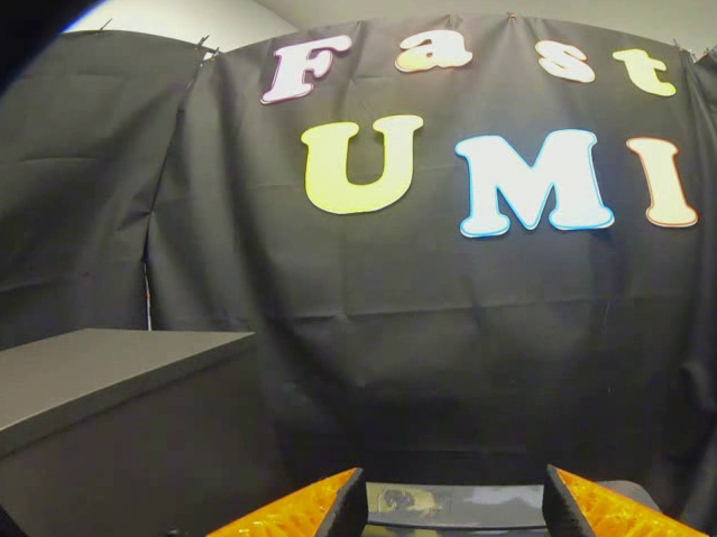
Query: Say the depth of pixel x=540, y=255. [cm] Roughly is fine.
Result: 74 centimeters from the camera.
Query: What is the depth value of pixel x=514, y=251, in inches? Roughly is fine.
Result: Maybe 30 inches.
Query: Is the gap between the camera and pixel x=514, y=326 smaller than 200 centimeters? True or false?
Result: True.
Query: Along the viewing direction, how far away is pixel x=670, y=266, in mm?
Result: Close to 637 millimeters.
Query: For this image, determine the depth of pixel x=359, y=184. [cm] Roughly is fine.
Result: It's roughly 94 centimeters from the lens.
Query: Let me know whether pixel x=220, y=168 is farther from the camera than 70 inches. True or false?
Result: False.
